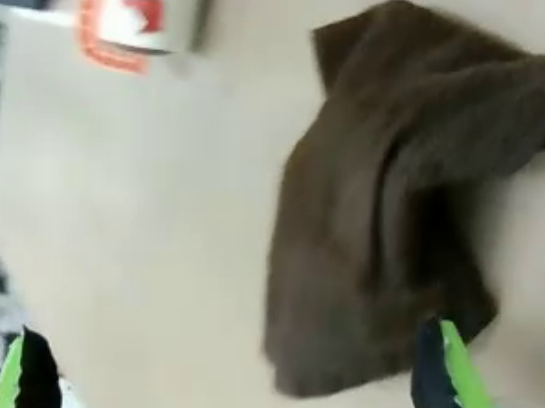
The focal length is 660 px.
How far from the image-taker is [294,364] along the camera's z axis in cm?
24.2

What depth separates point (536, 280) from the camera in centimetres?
21.9

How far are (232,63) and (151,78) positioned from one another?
9.9 centimetres

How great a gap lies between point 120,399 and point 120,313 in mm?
69

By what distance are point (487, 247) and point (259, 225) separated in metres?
0.14

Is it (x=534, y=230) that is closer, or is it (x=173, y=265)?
(x=534, y=230)

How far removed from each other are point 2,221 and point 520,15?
0.69m

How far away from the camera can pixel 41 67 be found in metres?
0.65

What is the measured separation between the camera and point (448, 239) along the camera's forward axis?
0.24m

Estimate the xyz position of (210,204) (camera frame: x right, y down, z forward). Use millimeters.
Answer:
(-36, 1, 388)

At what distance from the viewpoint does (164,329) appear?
433 millimetres

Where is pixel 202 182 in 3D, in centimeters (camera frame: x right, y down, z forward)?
(-4.1, -1.2, 39.3)

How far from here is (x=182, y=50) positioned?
0.39 m

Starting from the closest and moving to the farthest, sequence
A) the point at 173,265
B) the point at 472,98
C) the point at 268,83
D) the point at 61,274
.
the point at 472,98 < the point at 268,83 < the point at 173,265 < the point at 61,274

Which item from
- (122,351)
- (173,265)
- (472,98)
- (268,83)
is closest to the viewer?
(472,98)

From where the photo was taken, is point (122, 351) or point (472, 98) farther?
point (122, 351)

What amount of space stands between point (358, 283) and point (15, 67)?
639mm

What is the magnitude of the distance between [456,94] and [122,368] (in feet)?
1.22

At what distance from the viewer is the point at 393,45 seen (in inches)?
9.23

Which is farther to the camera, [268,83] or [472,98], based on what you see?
[268,83]

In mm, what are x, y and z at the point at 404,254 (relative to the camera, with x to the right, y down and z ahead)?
(42, 16, 210)

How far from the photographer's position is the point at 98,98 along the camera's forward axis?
0.52 m

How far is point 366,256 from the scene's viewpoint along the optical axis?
0.697ft
